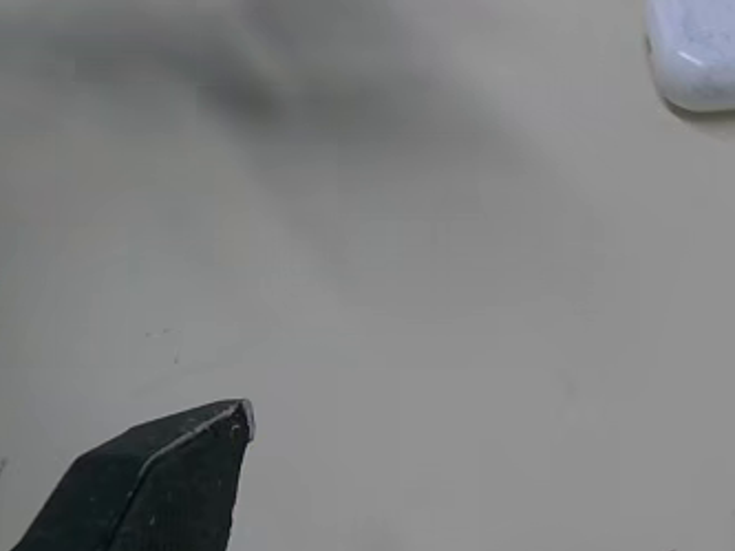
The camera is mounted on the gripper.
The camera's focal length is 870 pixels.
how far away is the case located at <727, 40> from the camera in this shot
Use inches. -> It's 10.0 in away.
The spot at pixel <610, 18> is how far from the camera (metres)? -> I'd say 0.293 m.
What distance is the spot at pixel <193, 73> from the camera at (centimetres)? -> Close to 29.8 cm.
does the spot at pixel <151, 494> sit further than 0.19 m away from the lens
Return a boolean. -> False
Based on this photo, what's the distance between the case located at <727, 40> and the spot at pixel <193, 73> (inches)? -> About 6.7 in, straight-line.
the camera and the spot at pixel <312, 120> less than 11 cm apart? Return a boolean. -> False
